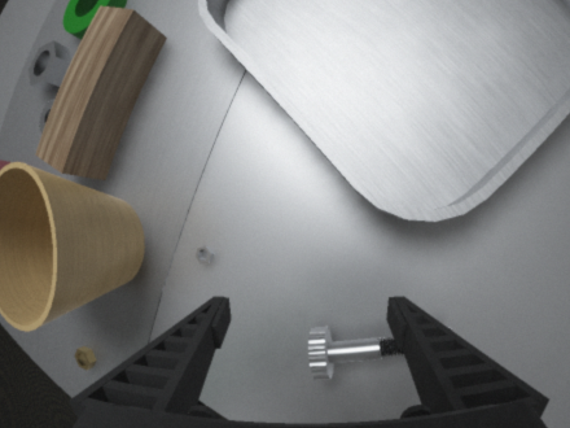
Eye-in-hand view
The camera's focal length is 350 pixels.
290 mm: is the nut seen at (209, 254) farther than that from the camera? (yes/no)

No.

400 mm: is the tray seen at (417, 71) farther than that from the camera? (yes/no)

No.

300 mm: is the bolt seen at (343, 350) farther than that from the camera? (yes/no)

No.

